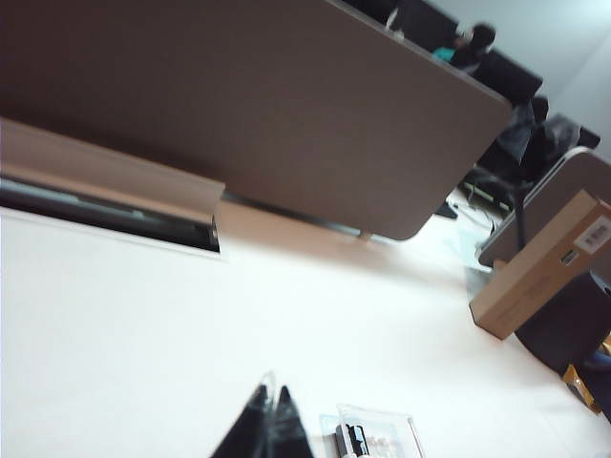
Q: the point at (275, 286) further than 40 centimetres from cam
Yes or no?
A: Yes.
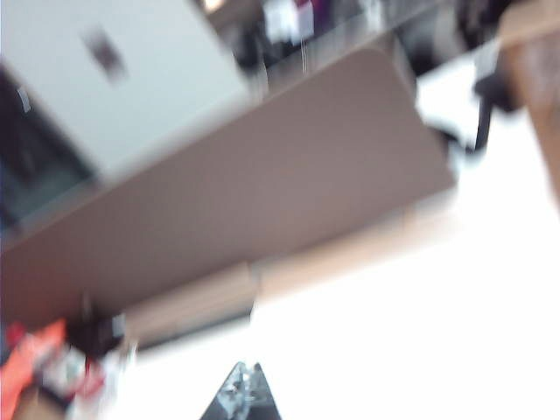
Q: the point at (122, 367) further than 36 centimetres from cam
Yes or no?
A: Yes.
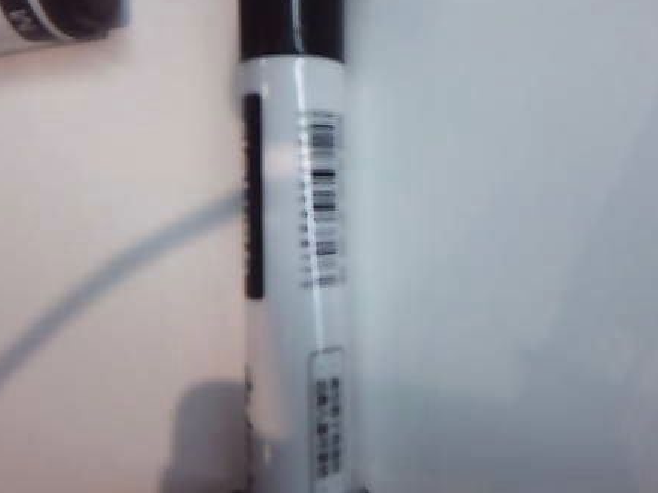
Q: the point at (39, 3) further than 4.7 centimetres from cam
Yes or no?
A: Yes.
